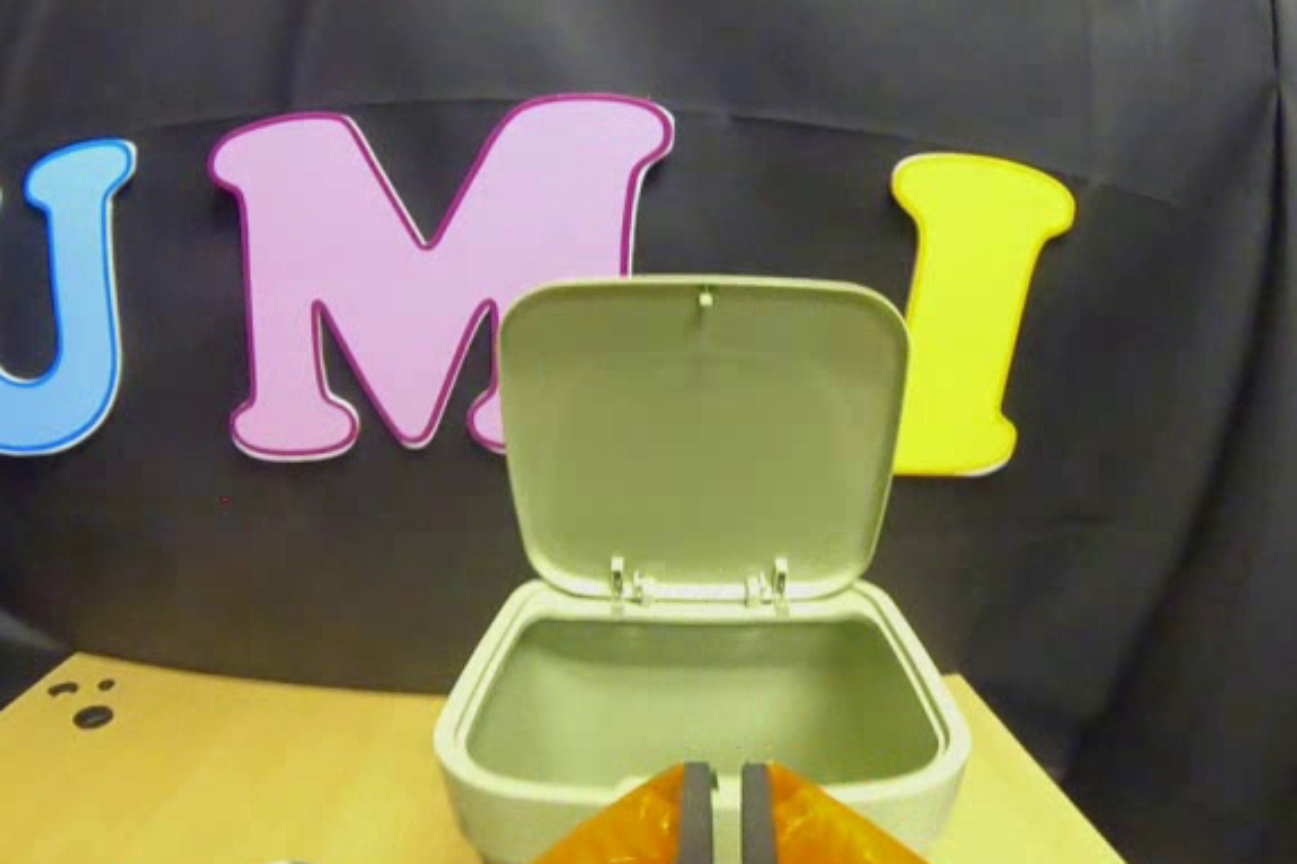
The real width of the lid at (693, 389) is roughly 19 centimetres.
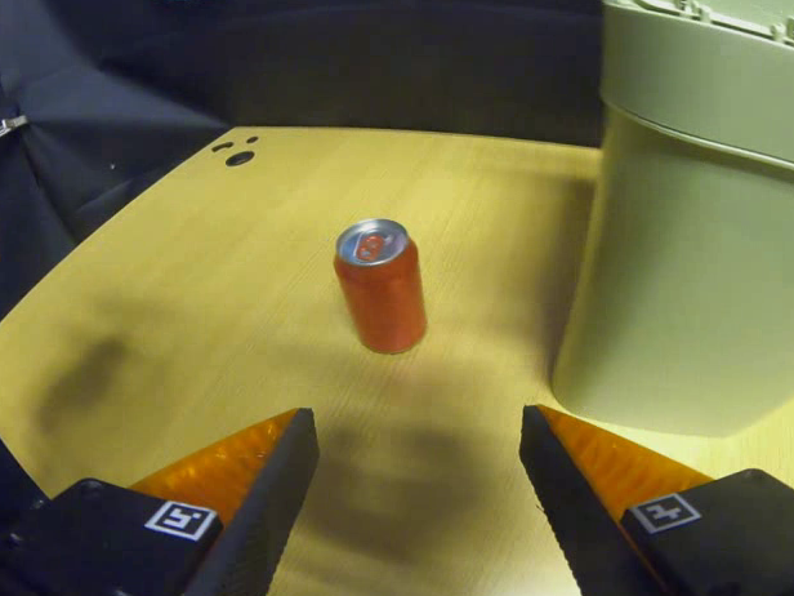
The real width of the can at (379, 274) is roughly 6 centimetres.
